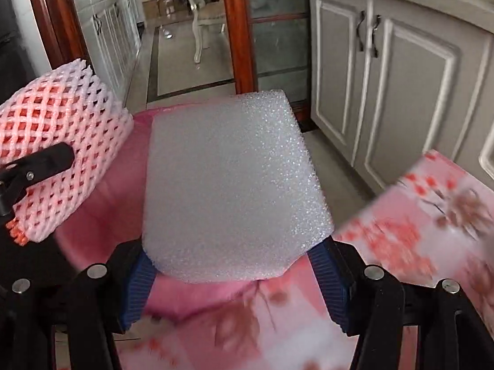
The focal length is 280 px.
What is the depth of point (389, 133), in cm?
73.0
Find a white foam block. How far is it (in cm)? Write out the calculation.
Location: (234, 201)
Edges: (144, 208), (315, 174)
Span in pixels = sqrt((315 - 144)^2 + (208 - 174)^2) = 174 px
True span: about 6.0 cm
Distance = focal length * true span / span in pixels = 280 * 6.0 / 174 = 9.7 cm
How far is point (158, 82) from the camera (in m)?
2.19
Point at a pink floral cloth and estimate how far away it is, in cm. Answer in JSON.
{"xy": [261, 364], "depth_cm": 16.5}
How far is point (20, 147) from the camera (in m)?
0.14
